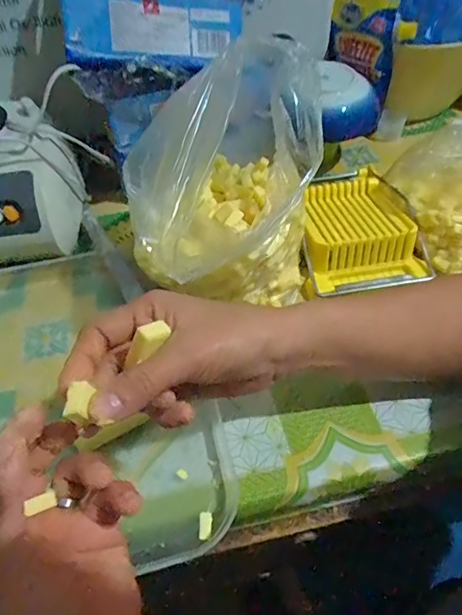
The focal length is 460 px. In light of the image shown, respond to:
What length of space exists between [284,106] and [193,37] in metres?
0.181

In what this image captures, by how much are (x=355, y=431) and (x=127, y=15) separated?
434 millimetres

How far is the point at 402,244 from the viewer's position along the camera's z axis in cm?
44.8

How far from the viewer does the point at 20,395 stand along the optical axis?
39.9cm

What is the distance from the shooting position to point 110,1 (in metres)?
0.432

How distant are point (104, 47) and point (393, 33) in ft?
1.066

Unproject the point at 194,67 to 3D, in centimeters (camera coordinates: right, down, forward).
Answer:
(-3.6, -23.7, 45.4)

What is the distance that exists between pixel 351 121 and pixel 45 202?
1.168 ft

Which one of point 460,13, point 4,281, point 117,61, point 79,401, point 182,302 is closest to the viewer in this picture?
point 79,401

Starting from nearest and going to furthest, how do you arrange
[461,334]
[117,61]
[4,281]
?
1. [461,334]
2. [117,61]
3. [4,281]

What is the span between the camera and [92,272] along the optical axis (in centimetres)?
47.7

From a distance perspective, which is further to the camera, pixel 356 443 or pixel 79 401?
pixel 356 443

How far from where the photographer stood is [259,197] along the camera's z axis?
42.0 centimetres

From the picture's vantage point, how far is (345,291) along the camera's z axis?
0.437 meters

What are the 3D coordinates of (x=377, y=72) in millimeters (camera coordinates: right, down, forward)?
(176, -283, 553)

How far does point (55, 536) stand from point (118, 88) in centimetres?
39.5

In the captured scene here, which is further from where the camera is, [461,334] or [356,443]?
[356,443]

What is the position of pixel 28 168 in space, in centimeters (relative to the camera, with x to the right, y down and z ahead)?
(-19.4, -13.4, 44.2)

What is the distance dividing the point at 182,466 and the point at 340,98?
435 millimetres

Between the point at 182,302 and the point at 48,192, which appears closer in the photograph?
the point at 182,302

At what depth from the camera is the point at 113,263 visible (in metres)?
0.472

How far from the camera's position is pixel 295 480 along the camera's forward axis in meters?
0.337

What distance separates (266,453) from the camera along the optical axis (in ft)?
1.154
